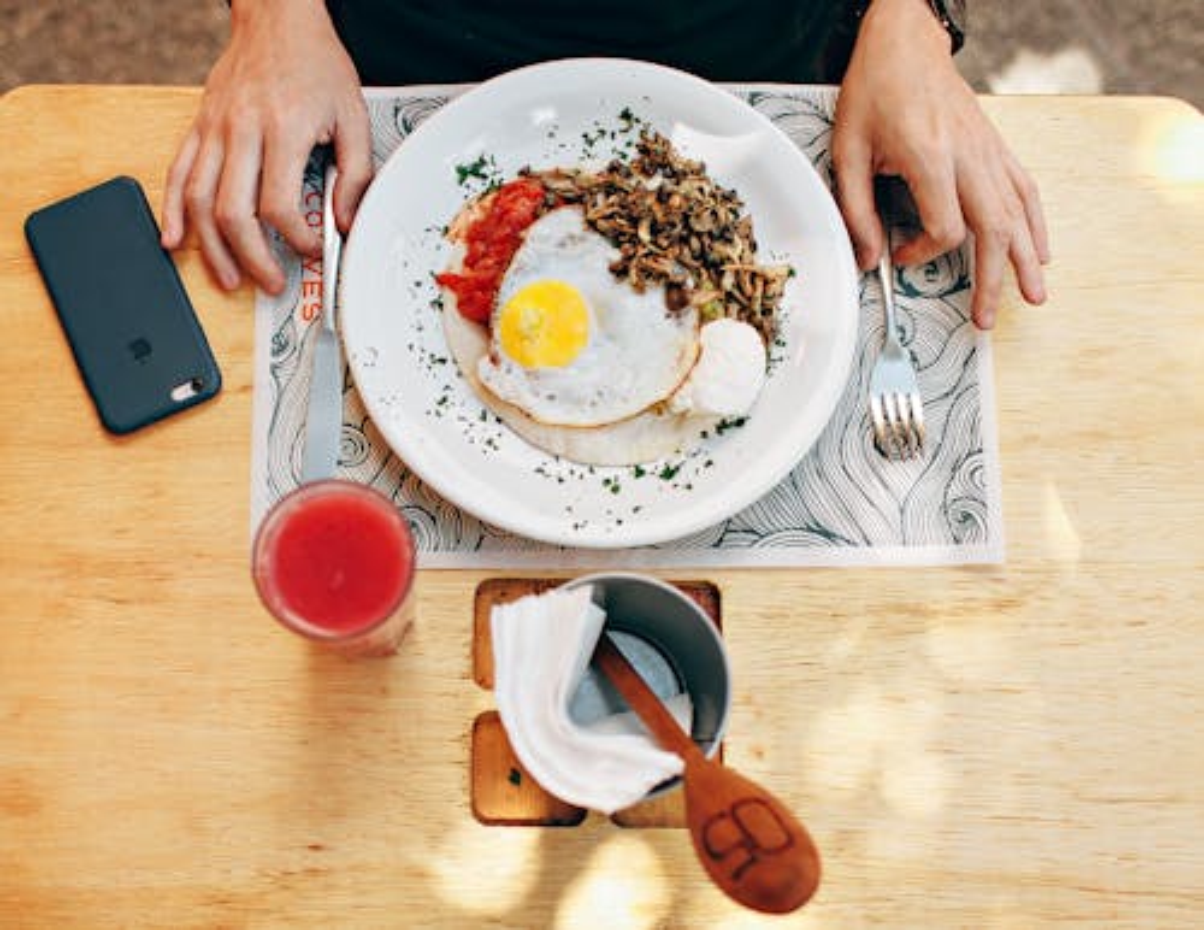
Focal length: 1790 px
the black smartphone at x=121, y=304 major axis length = 13 centimetres
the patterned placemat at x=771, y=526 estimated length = 42 centimetres
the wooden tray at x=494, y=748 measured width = 13 centimetres
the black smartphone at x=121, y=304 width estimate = 7 centimetres
